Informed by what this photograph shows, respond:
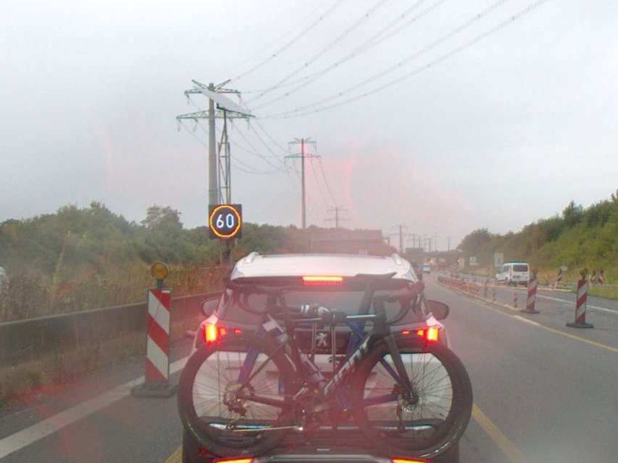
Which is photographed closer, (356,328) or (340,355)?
(356,328)

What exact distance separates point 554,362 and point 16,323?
29.1 feet

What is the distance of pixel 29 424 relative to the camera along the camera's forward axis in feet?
36.5

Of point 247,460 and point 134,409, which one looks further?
point 134,409

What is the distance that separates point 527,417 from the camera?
38.1 feet

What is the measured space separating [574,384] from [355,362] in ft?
29.9

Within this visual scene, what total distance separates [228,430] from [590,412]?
260 inches

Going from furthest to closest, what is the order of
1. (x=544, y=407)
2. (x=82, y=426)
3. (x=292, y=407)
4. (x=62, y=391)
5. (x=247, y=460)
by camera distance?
(x=62, y=391)
(x=544, y=407)
(x=82, y=426)
(x=292, y=407)
(x=247, y=460)

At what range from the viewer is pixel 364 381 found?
6.52m

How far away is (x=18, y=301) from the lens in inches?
584

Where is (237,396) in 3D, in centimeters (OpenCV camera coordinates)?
(-39, 87, 643)

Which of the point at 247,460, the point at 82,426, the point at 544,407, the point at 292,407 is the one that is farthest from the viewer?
the point at 544,407

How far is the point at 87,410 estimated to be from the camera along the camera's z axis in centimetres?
1218

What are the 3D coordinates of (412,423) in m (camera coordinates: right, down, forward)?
(0.59, 1.05, 6.66)

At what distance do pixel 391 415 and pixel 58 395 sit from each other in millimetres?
7352

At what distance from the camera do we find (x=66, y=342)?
582 inches

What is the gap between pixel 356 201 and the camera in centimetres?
654

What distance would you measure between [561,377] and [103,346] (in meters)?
6.46

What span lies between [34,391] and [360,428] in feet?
23.7

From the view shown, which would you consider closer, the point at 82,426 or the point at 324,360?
the point at 324,360

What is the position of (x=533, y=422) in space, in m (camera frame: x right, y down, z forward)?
(2.22, 1.79, 11.41)

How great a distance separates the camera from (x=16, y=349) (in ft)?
44.3

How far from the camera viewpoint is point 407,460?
6.38m
